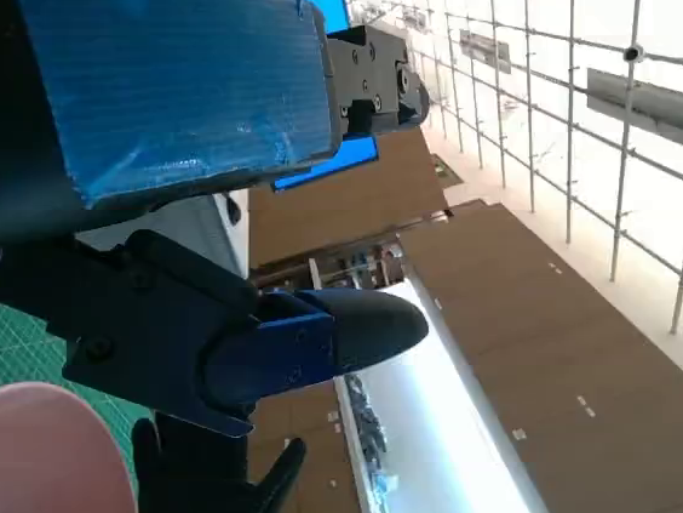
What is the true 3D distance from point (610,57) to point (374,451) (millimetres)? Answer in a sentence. Point (374,451) lies at a distance from point (610,57) of about 2850mm.
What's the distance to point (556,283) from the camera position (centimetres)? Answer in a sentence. From the lens, point (556,283) is about 279.5cm away.
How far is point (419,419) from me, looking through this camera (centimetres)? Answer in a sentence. Looking through the camera, point (419,419) is about 263.0cm away.
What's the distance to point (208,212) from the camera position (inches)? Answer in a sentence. The distance between the lens and point (208,212) is 43.9in.
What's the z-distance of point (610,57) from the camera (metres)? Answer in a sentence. Looking through the camera, point (610,57) is about 3.042m away.
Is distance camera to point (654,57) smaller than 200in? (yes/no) yes
